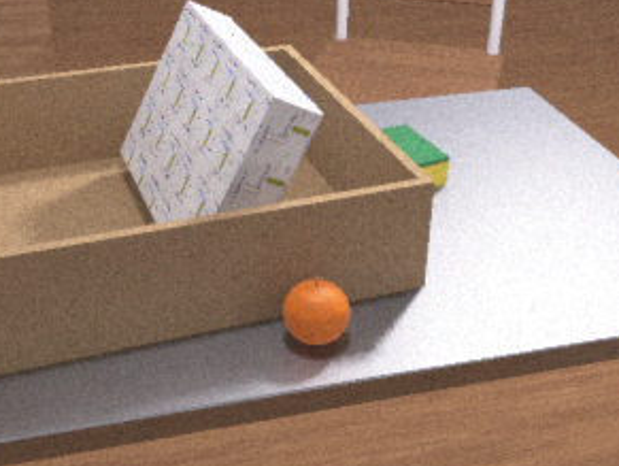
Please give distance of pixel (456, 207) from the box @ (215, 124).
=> Around 32.2 centimeters.
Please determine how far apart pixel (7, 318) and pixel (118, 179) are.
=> Around 36.9 centimeters.
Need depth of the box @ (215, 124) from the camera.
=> Around 98.2 centimeters.
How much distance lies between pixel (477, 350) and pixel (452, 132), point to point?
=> Around 47.6 centimeters.
